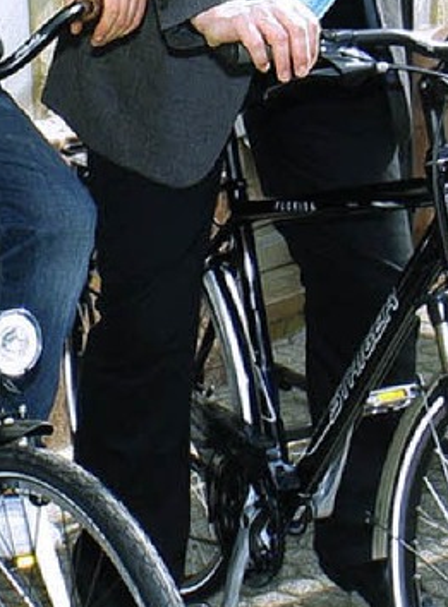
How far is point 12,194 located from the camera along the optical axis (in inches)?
135

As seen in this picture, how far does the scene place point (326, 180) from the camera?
12.7ft

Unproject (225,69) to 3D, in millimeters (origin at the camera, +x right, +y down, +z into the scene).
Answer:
(3, -393, 3341)

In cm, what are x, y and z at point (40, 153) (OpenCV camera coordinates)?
(-32, -26, 346)

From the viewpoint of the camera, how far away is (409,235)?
390 centimetres

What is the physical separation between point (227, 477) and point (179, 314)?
0.35 m

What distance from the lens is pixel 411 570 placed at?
3312mm

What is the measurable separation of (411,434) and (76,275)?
0.63 metres

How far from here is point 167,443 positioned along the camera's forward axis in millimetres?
3743

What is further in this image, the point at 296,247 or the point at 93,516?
the point at 296,247

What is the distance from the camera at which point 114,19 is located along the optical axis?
3.23 meters

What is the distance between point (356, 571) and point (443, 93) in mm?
1277

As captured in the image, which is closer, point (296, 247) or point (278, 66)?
point (278, 66)

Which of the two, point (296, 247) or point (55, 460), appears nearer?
point (55, 460)

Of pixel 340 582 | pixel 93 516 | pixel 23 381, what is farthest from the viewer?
pixel 340 582

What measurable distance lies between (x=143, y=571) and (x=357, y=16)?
1.38 meters

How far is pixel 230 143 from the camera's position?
3.74 meters

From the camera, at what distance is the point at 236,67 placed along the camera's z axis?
10.4 feet

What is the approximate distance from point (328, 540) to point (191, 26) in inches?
52.4

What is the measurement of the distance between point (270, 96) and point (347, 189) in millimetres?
368

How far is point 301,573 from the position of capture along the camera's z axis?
455 centimetres

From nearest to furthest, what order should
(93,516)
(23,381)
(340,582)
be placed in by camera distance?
(93,516) < (23,381) < (340,582)

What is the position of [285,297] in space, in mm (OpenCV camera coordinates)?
(196, -20, 6391)
